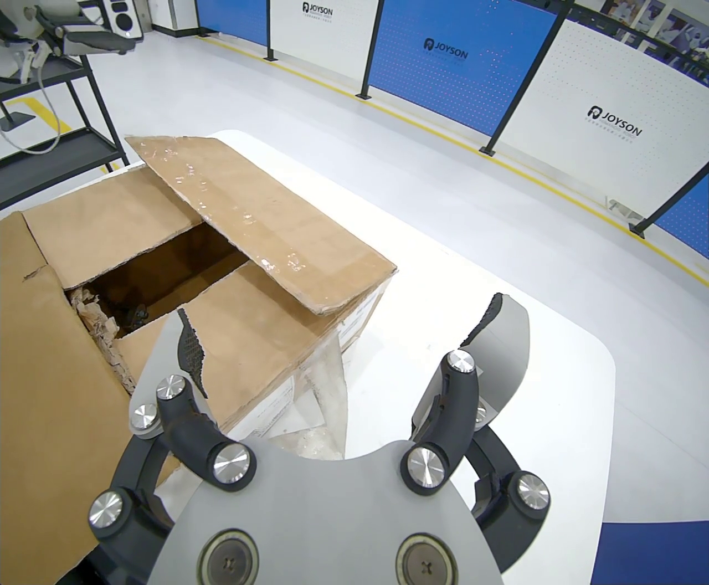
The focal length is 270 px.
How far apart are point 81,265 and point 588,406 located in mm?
662

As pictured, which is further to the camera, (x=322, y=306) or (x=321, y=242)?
(x=321, y=242)

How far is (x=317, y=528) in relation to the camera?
0.167 feet

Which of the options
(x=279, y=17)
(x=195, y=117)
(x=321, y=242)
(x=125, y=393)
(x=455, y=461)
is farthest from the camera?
(x=279, y=17)

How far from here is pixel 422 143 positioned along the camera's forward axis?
7.636 feet

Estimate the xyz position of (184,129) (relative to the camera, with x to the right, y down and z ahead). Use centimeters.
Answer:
(-109.1, -118.0, 195.8)

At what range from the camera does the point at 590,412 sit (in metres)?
0.384

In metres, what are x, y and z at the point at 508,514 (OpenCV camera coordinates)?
(0.042, 0.053, 0.061)

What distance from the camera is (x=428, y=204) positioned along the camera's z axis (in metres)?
1.799

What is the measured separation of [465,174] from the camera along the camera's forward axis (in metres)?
2.105

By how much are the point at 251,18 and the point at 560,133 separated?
3441 millimetres

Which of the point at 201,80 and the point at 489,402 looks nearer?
the point at 489,402

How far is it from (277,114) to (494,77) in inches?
72.35

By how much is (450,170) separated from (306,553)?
2.472m

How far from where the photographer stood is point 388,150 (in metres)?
2.160

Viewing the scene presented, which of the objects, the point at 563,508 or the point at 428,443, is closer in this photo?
the point at 428,443

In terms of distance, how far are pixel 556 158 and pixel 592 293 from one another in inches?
53.18

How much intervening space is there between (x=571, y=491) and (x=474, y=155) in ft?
8.822

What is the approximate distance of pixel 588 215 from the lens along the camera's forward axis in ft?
6.754

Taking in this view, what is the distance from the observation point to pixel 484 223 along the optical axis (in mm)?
1762

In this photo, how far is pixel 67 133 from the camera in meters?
1.145

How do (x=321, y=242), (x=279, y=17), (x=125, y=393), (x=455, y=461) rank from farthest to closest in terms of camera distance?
(x=279, y=17) → (x=321, y=242) → (x=125, y=393) → (x=455, y=461)

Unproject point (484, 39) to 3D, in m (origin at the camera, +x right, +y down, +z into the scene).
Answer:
(1.201, -1.984, 1.946)
